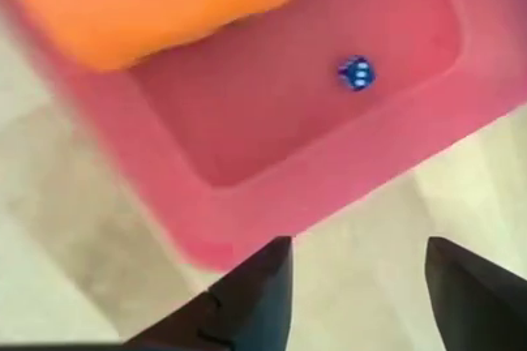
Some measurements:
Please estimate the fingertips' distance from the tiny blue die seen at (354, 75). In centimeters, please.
13.6 cm
